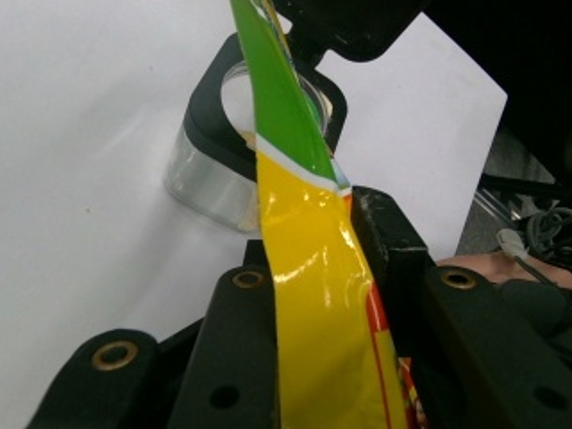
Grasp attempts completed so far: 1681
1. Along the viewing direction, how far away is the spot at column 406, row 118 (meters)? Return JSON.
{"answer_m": 0.354}
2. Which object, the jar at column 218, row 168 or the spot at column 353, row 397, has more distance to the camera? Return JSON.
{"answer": "jar at column 218, row 168"}
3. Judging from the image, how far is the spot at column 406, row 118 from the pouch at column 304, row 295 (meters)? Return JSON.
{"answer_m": 0.322}
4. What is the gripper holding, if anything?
A shiny, colourful packet
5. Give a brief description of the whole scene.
A black gripper holds a glossy green and yellow packet above a white surface. Behind it stands a clear container with a black rim and its lid open. Some cables and part of a person's skin can be seen off to the right.
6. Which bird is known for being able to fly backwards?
The hummingbird is known for being able to fly backwards.
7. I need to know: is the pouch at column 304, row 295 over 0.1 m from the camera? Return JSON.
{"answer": false}
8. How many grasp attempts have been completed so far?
So far, 1681 grasp attempts have been completed.
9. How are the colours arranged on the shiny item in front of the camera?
It has a green section and a yellow section separated by a white stripe, with some red along one edge.
